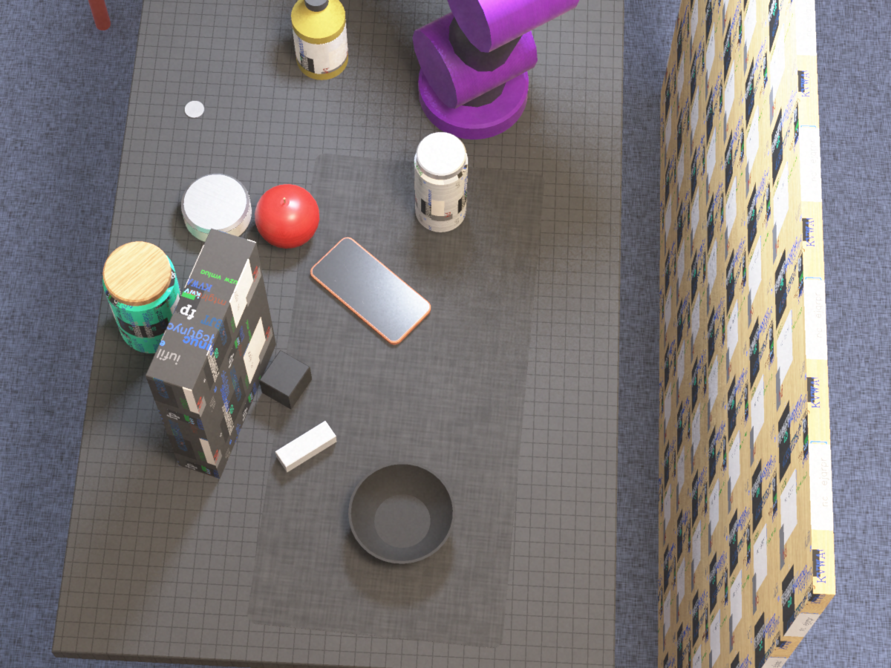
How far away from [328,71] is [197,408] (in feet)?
1.96

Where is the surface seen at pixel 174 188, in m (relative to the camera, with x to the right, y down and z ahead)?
(-0.343, -0.184, 2.313)

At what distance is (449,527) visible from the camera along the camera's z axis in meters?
2.10

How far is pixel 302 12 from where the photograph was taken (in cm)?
228.2

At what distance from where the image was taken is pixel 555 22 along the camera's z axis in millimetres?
2417

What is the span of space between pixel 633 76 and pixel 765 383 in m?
1.46

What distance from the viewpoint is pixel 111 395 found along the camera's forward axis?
7.213 ft

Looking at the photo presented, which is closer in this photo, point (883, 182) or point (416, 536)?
point (416, 536)

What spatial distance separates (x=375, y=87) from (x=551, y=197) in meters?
0.28

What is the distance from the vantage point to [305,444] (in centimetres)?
215.3

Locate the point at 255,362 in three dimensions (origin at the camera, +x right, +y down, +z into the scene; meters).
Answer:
(-0.223, 0.034, 2.146)

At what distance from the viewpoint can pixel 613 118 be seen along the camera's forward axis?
235.8cm

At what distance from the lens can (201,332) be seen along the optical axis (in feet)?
6.33

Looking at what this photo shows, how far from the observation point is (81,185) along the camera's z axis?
3.27 meters

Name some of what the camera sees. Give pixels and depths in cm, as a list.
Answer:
- jar [440,182]: 216.9 cm
- box [213,353]: 194.3 cm

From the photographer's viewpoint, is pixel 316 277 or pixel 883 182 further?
pixel 883 182

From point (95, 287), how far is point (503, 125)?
3.638 ft

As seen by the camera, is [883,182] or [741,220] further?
[883,182]
